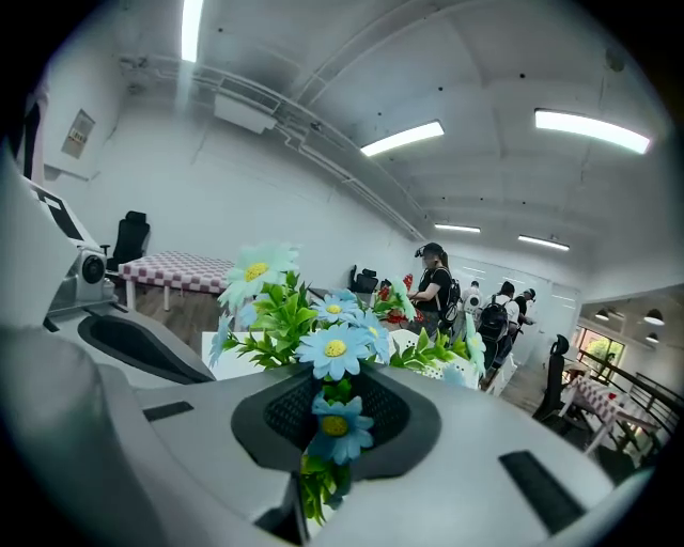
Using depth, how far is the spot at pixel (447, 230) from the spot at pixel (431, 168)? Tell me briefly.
Best guess: 2.60 m.
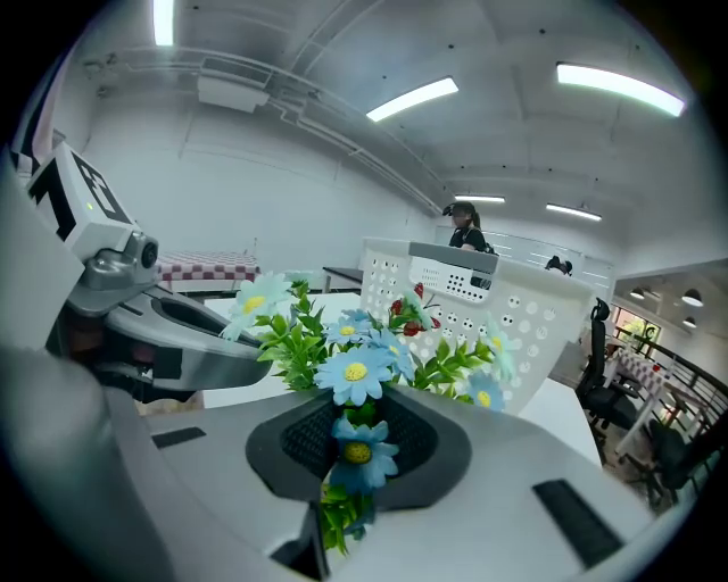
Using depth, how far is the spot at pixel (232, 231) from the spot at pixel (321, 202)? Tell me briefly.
Best guess: 1.62 m.
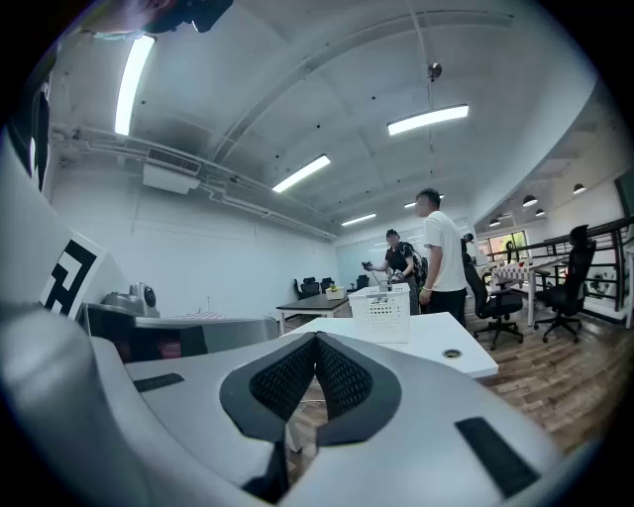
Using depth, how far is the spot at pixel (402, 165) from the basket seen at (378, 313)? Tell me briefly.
Best guess: 4.54 m.
